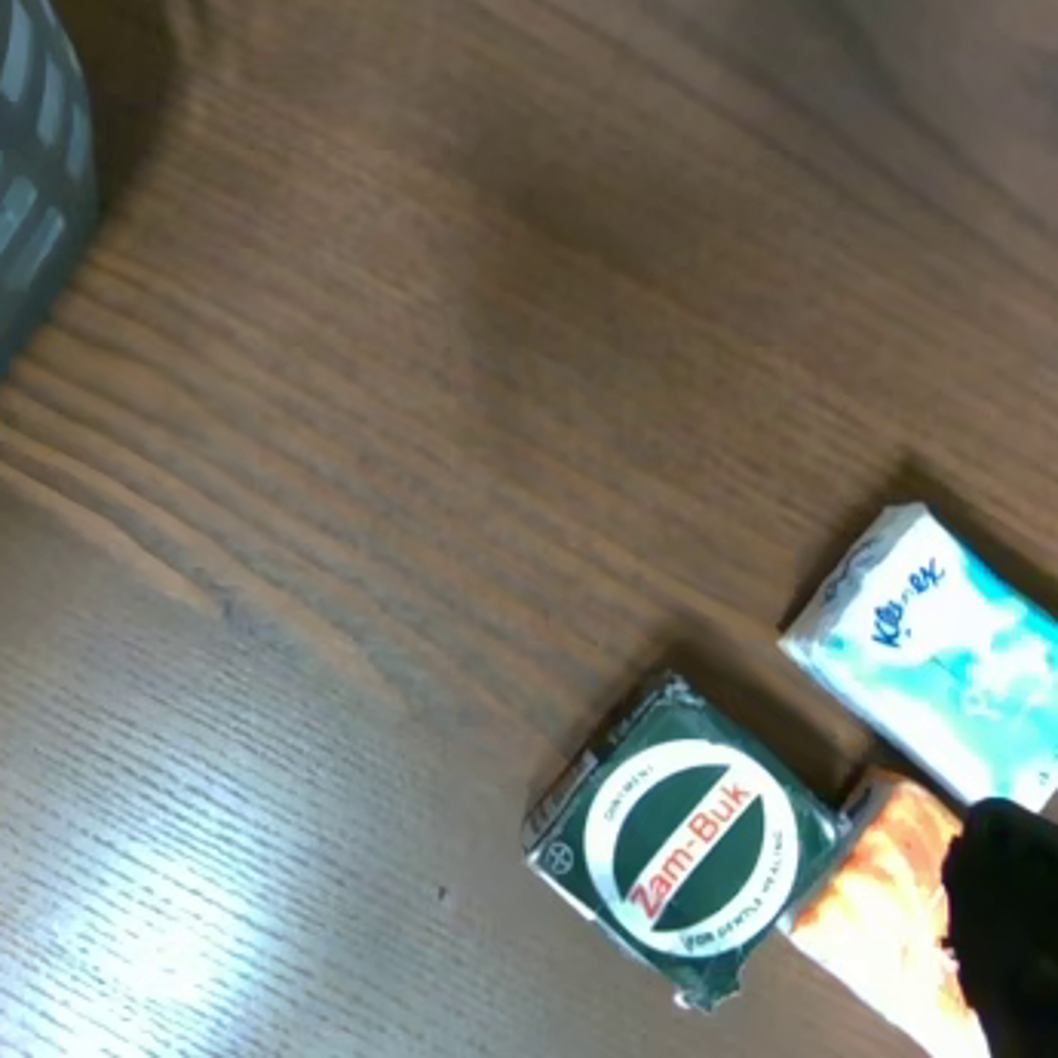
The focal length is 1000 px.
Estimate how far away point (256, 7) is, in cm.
29.0
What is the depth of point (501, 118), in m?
0.290
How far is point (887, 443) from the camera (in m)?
0.290
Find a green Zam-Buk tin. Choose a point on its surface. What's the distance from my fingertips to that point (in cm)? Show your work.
Where the fingertips would meet: pixel (448, 861), depth ~ 9.5 cm
Green Zam-Buk tin: pixel (679, 832), depth ~ 26.1 cm
Ahead = object depth - fingertip depth = 26.1 - 9.5 = 16.6 cm
Right of the fingertips ~ 5.9 cm
Down from the fingertips ~ 5.1 cm
Distance = sqrt(ahead**2 + right**2 + down**2) = sqrt(16.6**2 + 5.9**2 + 5.1**2) = 18.3 cm
